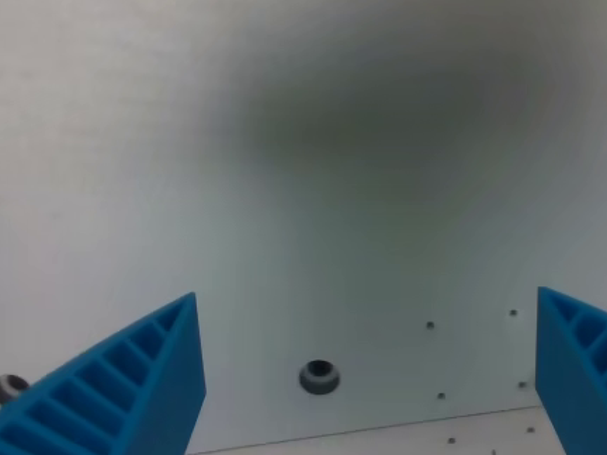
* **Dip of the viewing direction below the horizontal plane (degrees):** 69 deg
